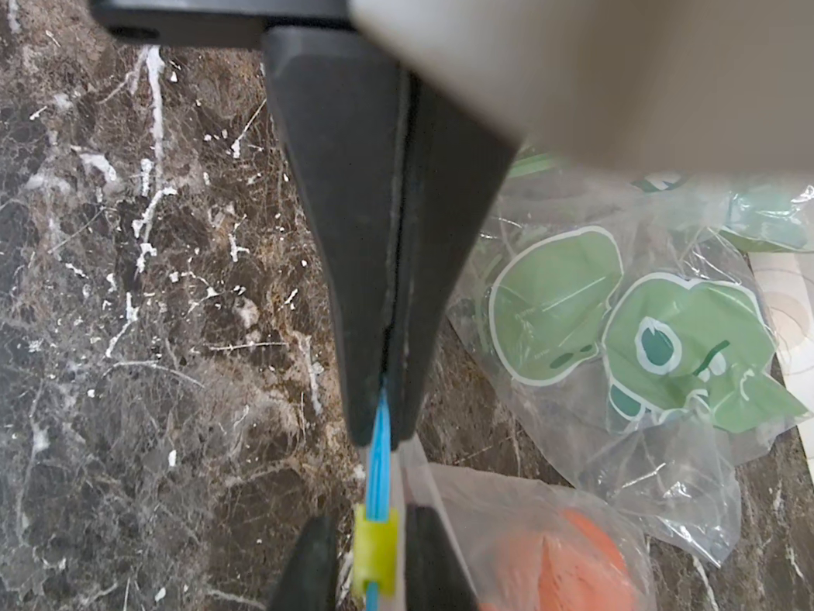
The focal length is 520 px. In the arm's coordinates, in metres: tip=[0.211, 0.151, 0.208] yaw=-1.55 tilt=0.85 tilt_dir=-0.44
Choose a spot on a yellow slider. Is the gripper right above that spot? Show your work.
Yellow slider: pixel (376, 550)
Where the gripper would land: (373, 530)
Error right in the image ≈ -0.002 m
Error up in the image ≈ -0.002 m
Image right, in the arm's axes = (cos(yaw), sin(yaw)) = (cos(-1.55), sin(-1.55)) = (0.021, -1.000)
Image up, in the arm's axes = (-sin(yaw), cos(yaw)) = (1.000, 0.021)
Move = error right × image right + error up × image up = -0.002 × (0.021, -1.000) + (-0.002) × (1.000, 0.021) = (-0.002, 0.002) m
New position = tip + move = (0.211, 0.151) + (-0.002, 0.002) = (0.209, 0.153) m
Distance to move = √((-0.002)² + 0.002²) = 0.003 m
Lined up (within 0.02 m)? 0.003 < 0.02, so yes
